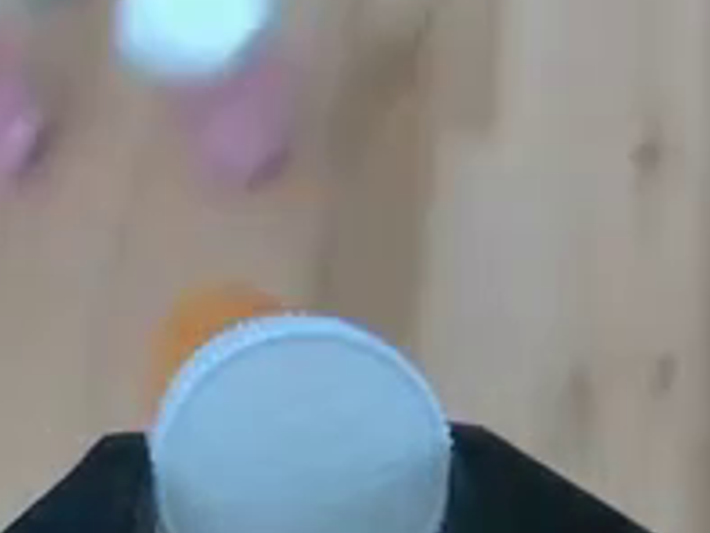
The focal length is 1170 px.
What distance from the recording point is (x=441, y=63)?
435mm

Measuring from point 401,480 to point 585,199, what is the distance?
1.064ft

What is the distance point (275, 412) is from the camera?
10.0cm

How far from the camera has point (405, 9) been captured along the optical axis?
442 millimetres

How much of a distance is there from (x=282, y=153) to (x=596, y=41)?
0.210m

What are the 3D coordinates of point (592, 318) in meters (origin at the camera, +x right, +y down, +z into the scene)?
(0.076, 0.017, 0.401)

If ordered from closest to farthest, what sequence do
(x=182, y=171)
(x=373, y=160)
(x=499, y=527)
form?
(x=499, y=527) < (x=182, y=171) < (x=373, y=160)

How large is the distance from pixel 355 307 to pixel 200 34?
0.687 ft

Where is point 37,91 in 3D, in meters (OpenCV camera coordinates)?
(-0.076, -0.042, 0.270)

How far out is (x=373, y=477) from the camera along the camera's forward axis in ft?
0.331

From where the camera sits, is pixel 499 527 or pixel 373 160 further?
pixel 373 160

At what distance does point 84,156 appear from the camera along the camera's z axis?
10.40 inches

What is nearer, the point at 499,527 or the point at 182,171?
the point at 499,527

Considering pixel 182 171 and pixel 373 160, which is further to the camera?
pixel 373 160

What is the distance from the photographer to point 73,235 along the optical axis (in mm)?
257

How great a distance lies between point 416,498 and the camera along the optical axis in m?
0.102

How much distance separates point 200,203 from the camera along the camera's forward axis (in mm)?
260

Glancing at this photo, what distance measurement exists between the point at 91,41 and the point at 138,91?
0.019 m

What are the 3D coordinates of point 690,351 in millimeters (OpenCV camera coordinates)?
(106, 28, 397)

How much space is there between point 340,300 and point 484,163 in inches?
2.77

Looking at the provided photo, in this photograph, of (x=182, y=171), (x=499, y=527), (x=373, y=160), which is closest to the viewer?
(x=499, y=527)

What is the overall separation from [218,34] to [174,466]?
12.1 centimetres

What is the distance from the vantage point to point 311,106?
26.8 cm
